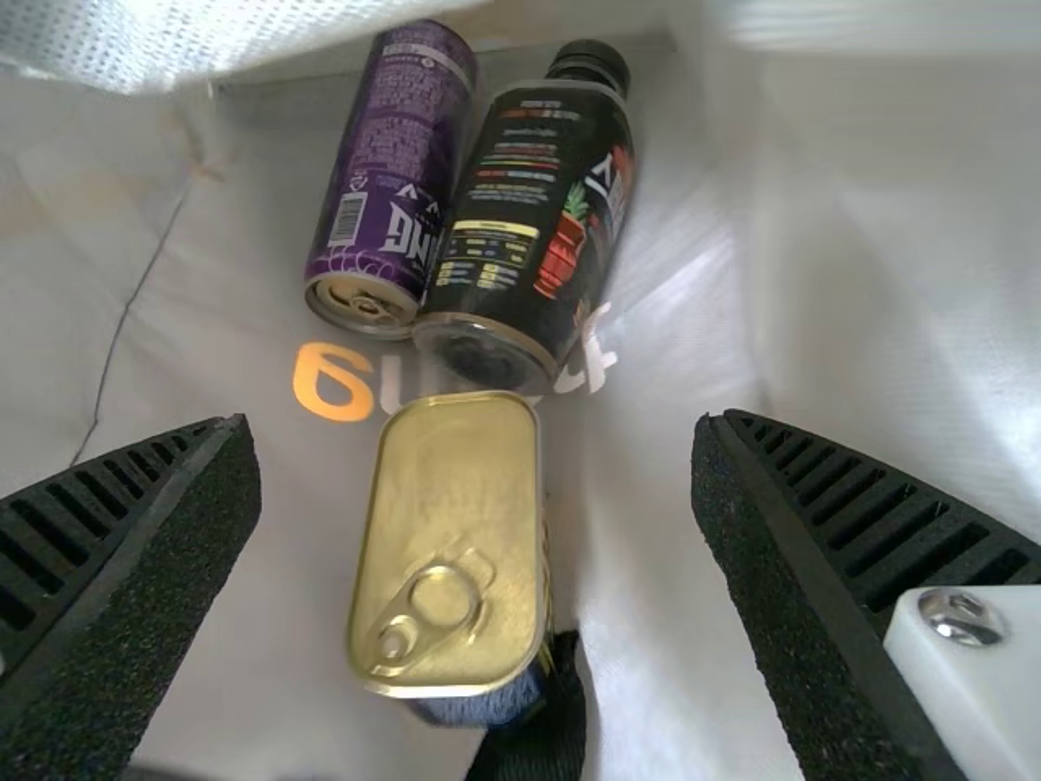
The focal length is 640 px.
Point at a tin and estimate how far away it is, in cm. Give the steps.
Location: (449, 622)
Edges: (359, 563), (546, 557)
Size in the image = sqrt((546 - 359)**2 + (563 - 557)**2) = 187 px
True size ~ 5.8 cm
Depth = focal length * true size / size in the image = 640 * 5.8 / 187 = 19.9 cm
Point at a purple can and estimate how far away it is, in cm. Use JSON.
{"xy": [378, 235], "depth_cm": 25.1}
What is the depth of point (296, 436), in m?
0.277
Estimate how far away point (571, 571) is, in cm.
25.1
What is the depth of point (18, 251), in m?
0.337
